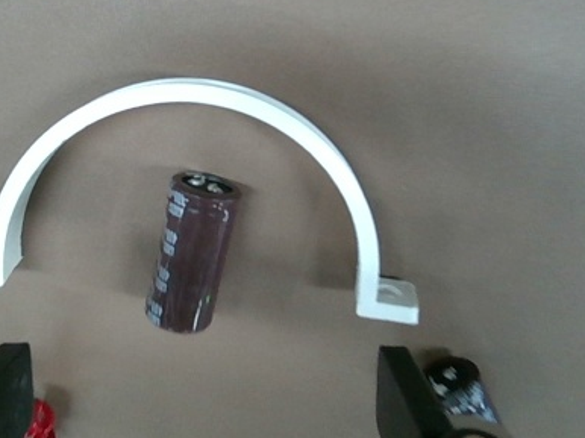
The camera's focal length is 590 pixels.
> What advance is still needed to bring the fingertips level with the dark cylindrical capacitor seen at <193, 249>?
0.071 m
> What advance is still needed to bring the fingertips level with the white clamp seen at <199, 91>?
0.068 m
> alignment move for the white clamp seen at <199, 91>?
Left 0.006 m, then up 0.081 m
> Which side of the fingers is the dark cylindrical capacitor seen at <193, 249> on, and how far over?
Left 0.009 m
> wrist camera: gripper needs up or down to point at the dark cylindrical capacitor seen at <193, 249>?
Up
